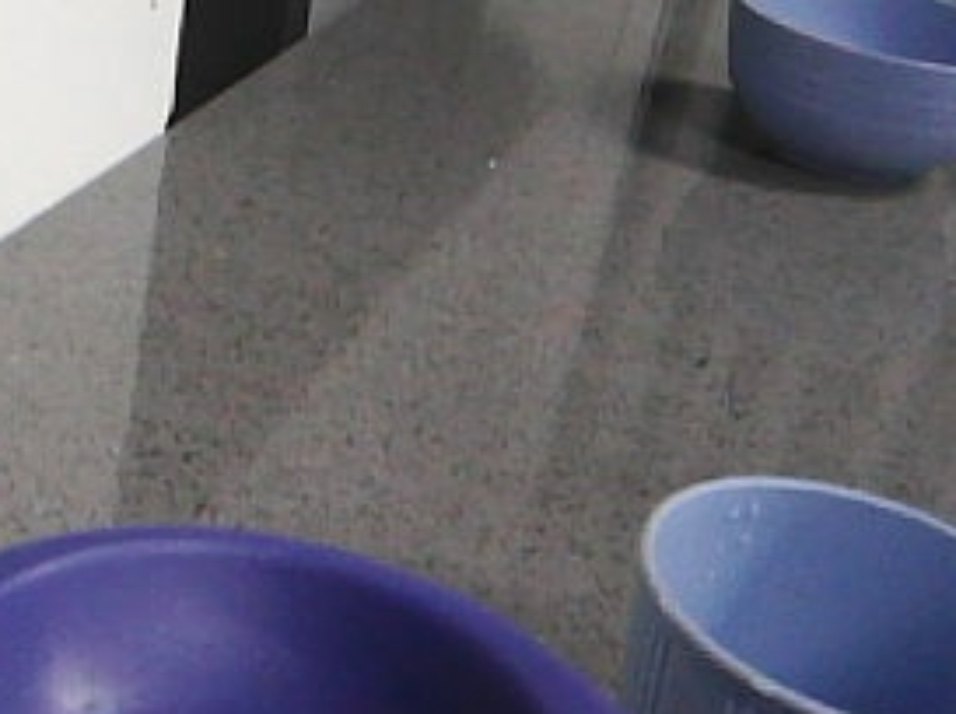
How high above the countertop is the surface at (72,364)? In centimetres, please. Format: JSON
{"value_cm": 0.0}
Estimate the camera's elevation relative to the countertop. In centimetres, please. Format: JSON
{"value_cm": 28.1}
